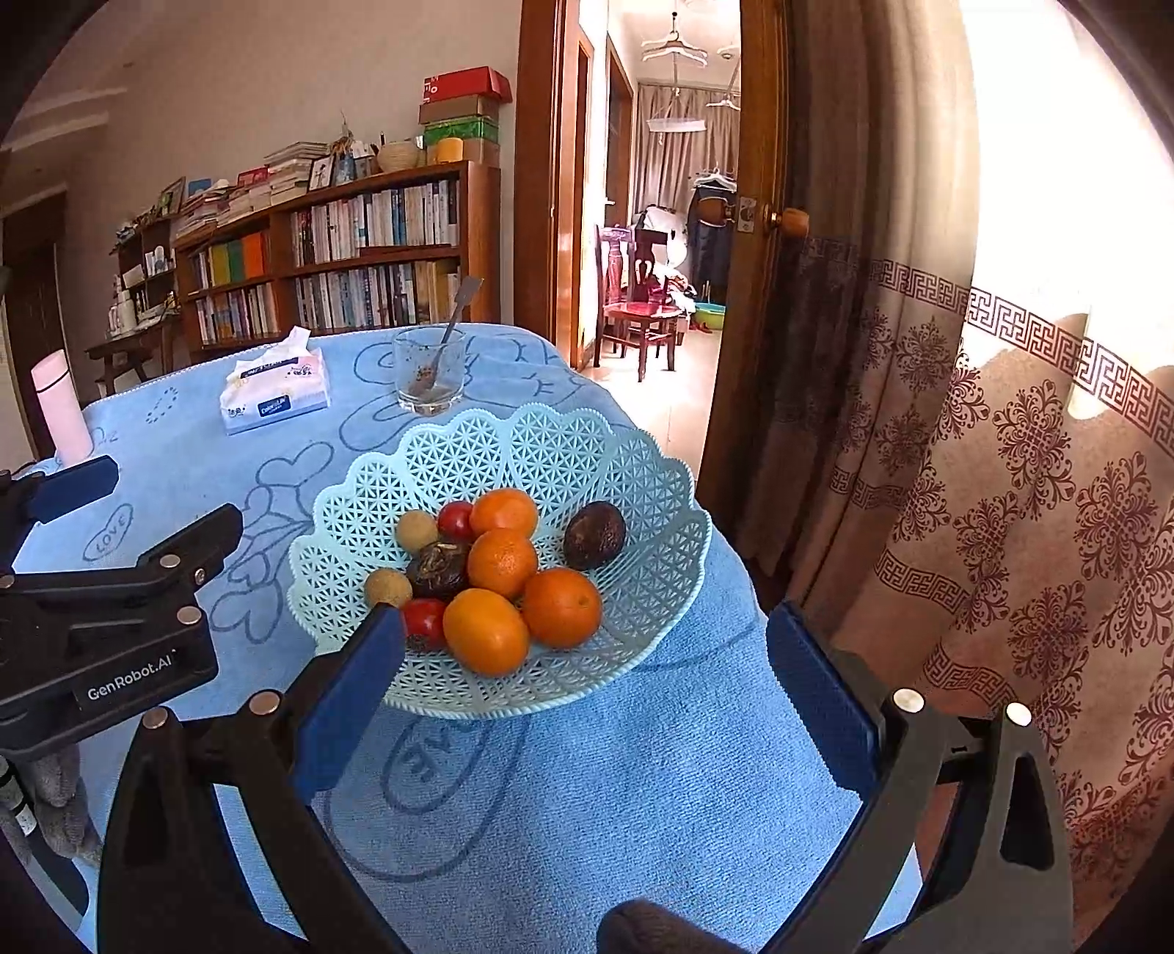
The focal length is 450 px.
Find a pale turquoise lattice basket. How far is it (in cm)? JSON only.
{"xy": [569, 461], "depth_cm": 29.4}
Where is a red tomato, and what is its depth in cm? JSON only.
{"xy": [422, 614], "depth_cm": 20.2}
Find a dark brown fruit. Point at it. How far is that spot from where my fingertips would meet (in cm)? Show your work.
Where the fingertips would meet: at (585, 605), depth: about 12.9 cm
Dark brown fruit: at (593, 541), depth: about 23.8 cm
Forward = object depth - fingertip depth = 23.8 - 12.9 = 10.9 cm
Right of the fingertips: about 0.5 cm
Down from the fingertips: about -0.4 cm
Straight-line distance = sqrt(forward^2 + right^2 + down^2) = sqrt(10.9^2 + 0.5^2 + (-0.4)^2) = 10.9 cm
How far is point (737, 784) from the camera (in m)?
0.144
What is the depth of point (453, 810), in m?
0.141
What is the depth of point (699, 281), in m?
4.175
